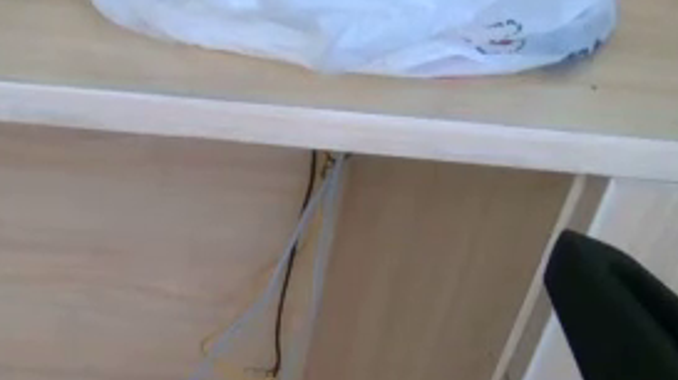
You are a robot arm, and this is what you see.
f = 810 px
The estimated depth of the spot at (x=460, y=43) from the camera is 39 centimeters.
The estimated depth of the spot at (x=450, y=244) from the camera is 57 centimeters.
The estimated depth of the spot at (x=229, y=244) from the camera is 95 centimeters.
The estimated depth of the spot at (x=612, y=356) from the camera is 12 centimeters.
The estimated depth of the spot at (x=674, y=16) from the camera is 56 centimeters.
The estimated depth of the spot at (x=197, y=122) from the camera is 35 centimeters.
